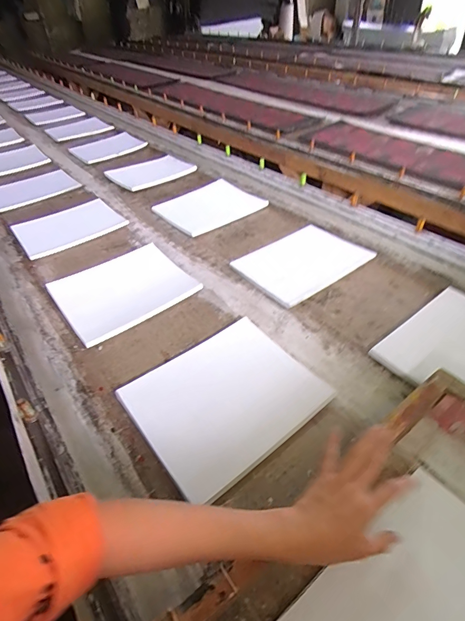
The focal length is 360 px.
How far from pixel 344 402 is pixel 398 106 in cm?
194.0

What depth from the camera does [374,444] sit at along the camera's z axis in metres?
0.43

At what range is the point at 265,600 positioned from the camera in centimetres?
39.8

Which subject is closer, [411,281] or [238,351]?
[238,351]

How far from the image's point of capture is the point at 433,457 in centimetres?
50.1

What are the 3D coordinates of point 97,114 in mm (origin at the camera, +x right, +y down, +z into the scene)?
(-699, -1013, 1878)

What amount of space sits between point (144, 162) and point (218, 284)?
2.717 ft

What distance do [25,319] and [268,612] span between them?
70.0 centimetres

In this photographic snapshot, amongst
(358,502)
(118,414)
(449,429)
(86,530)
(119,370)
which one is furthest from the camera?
(119,370)

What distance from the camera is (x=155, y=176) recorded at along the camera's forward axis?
54.03 inches

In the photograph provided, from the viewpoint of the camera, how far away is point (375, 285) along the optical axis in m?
0.78

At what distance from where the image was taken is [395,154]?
4.637 ft

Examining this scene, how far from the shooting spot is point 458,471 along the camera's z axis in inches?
19.11

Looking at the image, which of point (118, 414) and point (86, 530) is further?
point (118, 414)

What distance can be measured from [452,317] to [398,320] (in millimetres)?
90

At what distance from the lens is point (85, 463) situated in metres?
0.53

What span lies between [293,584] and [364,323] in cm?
44.6

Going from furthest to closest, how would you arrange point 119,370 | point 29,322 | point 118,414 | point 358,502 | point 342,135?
1. point 342,135
2. point 29,322
3. point 119,370
4. point 118,414
5. point 358,502

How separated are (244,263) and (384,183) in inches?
29.28

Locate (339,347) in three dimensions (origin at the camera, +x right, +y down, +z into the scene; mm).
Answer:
(196, 68, 662)

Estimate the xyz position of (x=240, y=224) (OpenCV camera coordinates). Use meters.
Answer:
(0.021, -0.241, 1.011)

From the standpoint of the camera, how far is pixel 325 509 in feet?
1.21

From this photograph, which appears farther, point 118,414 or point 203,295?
point 203,295
